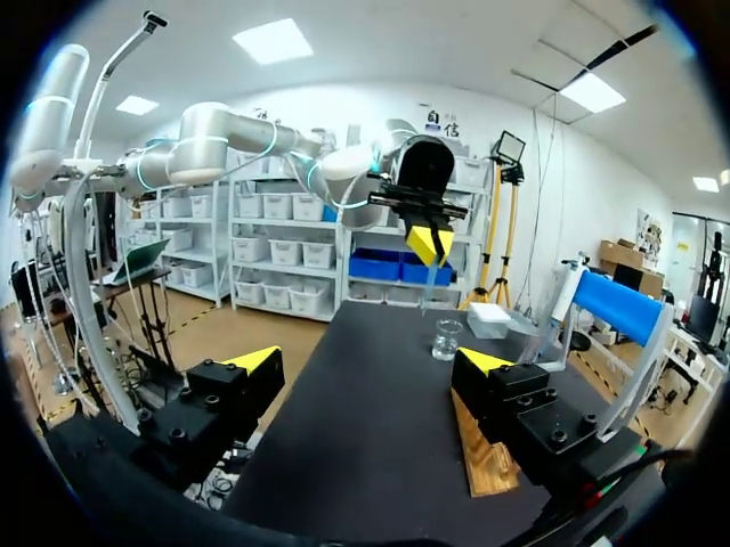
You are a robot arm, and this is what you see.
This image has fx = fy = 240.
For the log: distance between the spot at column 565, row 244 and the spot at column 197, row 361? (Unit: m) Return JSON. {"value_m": 3.88}
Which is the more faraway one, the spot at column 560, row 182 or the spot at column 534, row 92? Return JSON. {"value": "spot at column 560, row 182"}
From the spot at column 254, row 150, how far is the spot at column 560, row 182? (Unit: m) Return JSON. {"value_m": 3.10}
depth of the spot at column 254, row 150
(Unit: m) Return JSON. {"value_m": 0.54}
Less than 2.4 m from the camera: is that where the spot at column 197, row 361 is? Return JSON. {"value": true}
